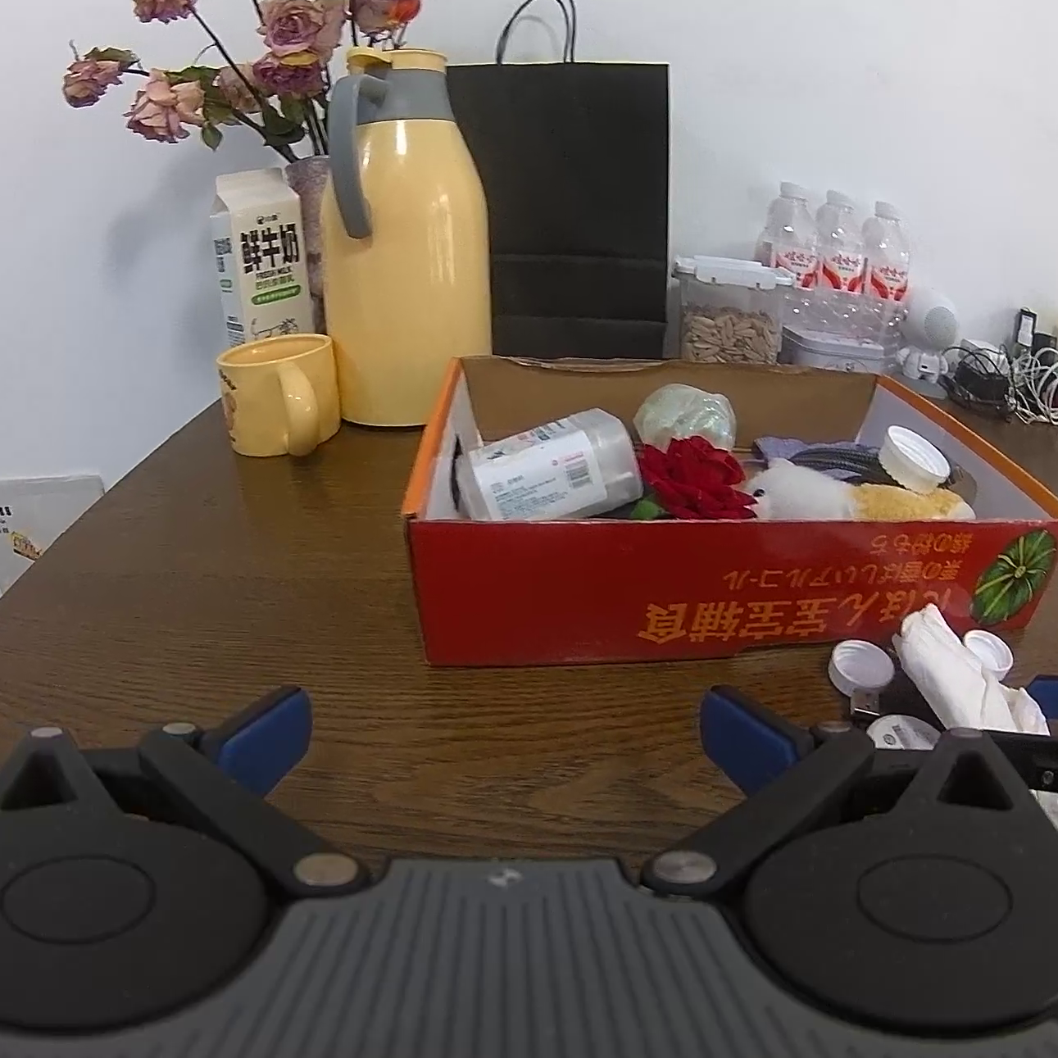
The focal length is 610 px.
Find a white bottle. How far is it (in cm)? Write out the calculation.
Position in the image: (553, 477)
Edge pixels: (458, 496), (634, 452)
Apparent size = sqrt((634 - 458)**2 + (496 - 452)**2) = 181 px
True size ~ 8.5 cm
Depth = focal length * true size / apparent size = 610 * 8.5 / 181 = 28.6 cm
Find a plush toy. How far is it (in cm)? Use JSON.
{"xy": [839, 497], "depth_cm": 25.7}
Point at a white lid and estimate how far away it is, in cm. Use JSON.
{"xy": [913, 460], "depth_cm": 25.3}
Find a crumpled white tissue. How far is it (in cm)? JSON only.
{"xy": [955, 673], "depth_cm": 17.5}
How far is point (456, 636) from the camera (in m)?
0.23
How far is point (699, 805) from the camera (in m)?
0.19
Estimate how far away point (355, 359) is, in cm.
45.5
